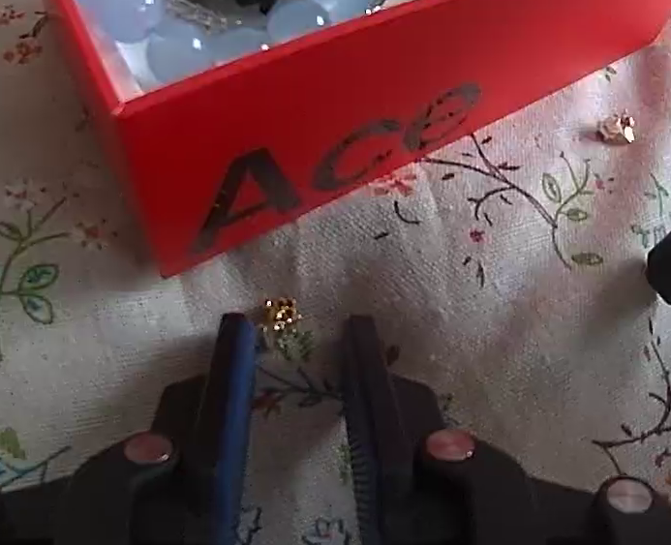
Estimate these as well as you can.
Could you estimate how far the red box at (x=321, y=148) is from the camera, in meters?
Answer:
~0.11 m
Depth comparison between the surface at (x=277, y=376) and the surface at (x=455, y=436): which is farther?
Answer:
the surface at (x=277, y=376)
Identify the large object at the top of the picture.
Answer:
It is a red box with dark lettering on its side.
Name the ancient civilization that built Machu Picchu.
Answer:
The Inca built Machu Picchu.
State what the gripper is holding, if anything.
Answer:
It isn't holding anything.
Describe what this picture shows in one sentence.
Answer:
A dark two-fingered gripper is open over a pale floral cloth, near small shiny gold pieces and a red box holding pale blue beads.
